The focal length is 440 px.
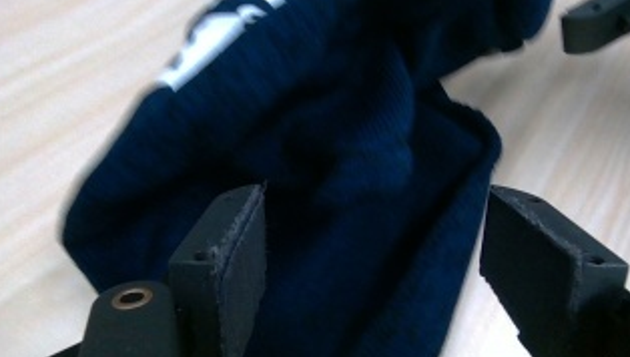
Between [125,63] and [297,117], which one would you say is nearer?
[297,117]

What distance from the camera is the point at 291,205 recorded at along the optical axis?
194 millimetres

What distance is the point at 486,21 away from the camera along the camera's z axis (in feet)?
0.642

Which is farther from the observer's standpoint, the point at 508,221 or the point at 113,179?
the point at 113,179

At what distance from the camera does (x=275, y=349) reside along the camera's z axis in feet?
0.565

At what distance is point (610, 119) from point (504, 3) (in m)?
0.132

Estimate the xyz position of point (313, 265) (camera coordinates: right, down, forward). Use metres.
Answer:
(0.000, 0.038, 0.191)

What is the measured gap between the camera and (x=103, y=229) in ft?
0.537

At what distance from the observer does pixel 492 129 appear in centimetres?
22.4

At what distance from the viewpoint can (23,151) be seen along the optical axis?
0.722ft

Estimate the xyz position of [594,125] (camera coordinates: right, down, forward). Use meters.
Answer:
(0.172, -0.033, 0.259)

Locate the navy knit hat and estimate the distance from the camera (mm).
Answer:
(344, 181), 155 mm

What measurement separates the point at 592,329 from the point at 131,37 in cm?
27.9

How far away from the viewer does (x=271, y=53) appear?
136 mm

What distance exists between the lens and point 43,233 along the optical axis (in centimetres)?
19.7

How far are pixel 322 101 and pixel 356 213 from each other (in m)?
0.064

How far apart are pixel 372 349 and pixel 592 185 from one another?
0.530ft

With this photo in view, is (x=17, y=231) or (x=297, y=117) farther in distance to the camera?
(x=17, y=231)
